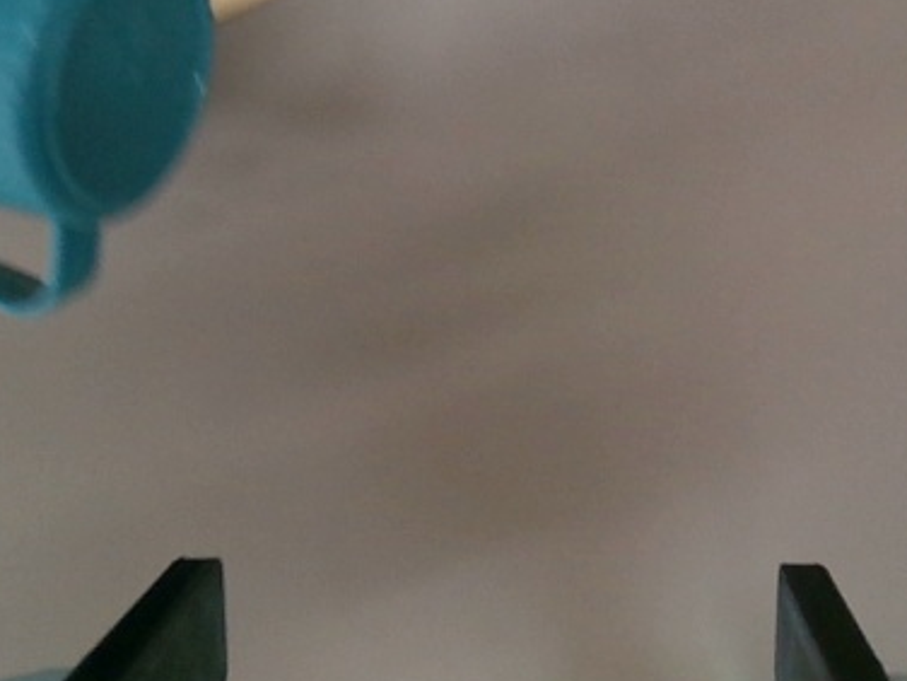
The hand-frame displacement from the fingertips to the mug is 0.108m left, 0.097m up and 0.040m forward.
